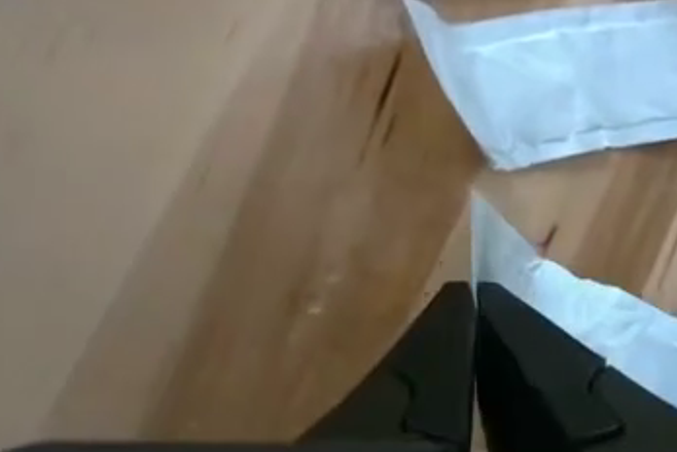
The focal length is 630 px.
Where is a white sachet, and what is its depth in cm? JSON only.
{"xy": [574, 80], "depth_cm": 11.7}
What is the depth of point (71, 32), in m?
0.089
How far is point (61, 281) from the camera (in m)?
0.089
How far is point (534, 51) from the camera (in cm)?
11.3
